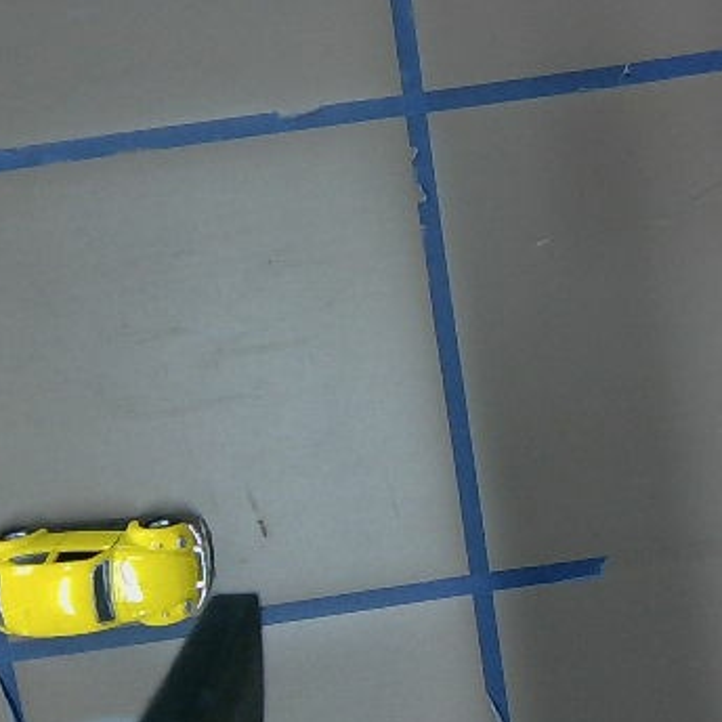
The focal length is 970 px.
**What advance is still needed to bring the fingertips level with the car at (89, 582), in millimetres? No need to be exact. Tell me briefly.**
To be level with the car at (89, 582), the gripper must still advance 277 millimetres.

**Need the left-right offset of the car at (89, 582) wrt the fingertips. Measure in millimetres. No need to be exact. Tell me briefly.**
The lateral offset of the car at (89, 582) from the gripper fingertips is 191 millimetres left.

